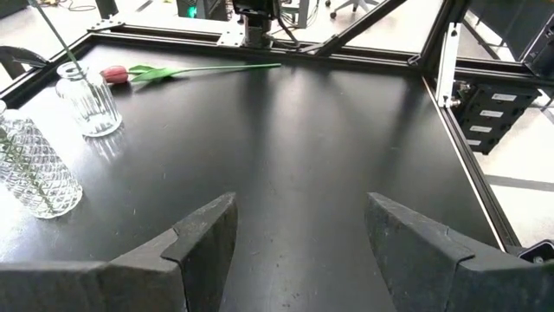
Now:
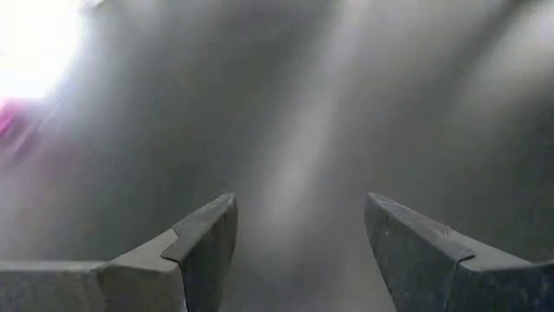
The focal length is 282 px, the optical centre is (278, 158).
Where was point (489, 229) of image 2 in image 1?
out of view
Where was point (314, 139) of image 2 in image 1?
[270, 286]
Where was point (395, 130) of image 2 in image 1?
[337, 259]
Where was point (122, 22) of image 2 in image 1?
[95, 216]
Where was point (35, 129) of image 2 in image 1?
out of view
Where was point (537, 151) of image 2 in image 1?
hidden
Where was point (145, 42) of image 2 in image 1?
[116, 228]
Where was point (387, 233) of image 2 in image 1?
on the gripper
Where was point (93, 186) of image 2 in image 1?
out of view
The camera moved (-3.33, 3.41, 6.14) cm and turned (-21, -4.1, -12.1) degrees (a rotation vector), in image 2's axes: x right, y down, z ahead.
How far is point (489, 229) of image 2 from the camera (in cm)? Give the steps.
Match in image 1: out of view, so can't triangulate
Estimated depth ~ 23.1 cm
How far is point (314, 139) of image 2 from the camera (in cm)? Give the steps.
Match in image 1: (270, 286)
Lens distortion: small
With the camera's turn undone = (270, 286) rotated by (21, 4.1, 12.1) degrees = (276, 173)
Disparity in x = 276 - 314 = -38 px
Pixels from centre = 276 - 278 = -2 px
Depth = (focal length * move right - pixels from centre * move ahead) / disparity = (282 * (-3.33) - (-2) * 6.14) / (-38) = (-939.06 - (-12.28)) / (-38) = -926.78 / (-38) = 24.4 cm
